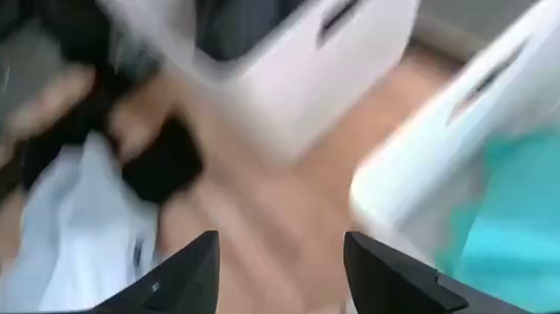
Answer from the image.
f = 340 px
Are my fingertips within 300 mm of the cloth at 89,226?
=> No
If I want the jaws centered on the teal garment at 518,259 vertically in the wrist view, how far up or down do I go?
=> Down 94 mm
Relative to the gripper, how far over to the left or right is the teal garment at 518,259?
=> Right 201 mm
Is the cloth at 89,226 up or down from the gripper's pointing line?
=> Down
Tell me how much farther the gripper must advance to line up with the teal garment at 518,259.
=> 138 mm
